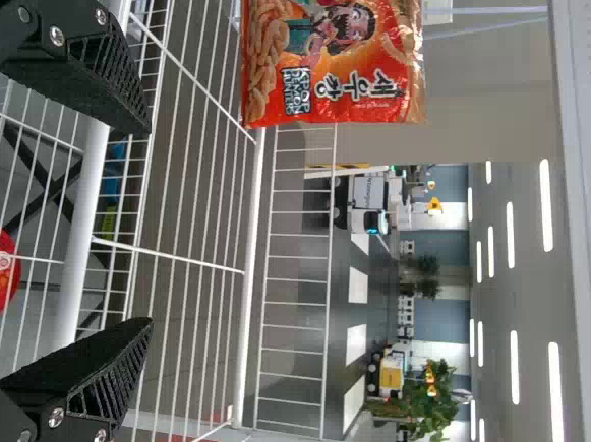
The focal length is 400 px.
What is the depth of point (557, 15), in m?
0.44
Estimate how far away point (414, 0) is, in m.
0.44
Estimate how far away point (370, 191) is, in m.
4.43
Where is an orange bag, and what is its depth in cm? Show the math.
Position in the image: (333, 54)
Edges: (242, 55), (420, 53)
Size in pixels = sqrt((420 - 242)^2 + (55 - 53)^2) = 178 px
Physical size ≈ 19.9 cm
Distance from the camera = focal length * physical size / size in pixels = 400 * 19.9 / 178 = 44.7 cm
